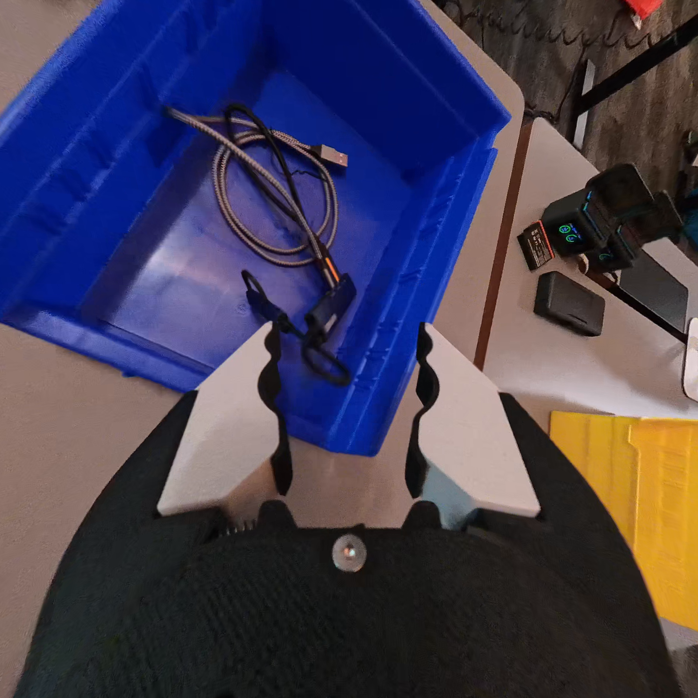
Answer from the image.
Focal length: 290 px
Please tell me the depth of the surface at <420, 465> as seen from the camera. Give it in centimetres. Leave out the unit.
7.1
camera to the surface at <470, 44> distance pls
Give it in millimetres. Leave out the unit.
356
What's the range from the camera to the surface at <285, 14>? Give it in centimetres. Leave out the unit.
22.1
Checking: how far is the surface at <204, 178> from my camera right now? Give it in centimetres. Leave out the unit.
23.1
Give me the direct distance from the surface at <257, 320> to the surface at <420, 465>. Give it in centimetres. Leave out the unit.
20.5
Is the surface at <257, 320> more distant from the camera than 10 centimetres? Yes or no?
yes
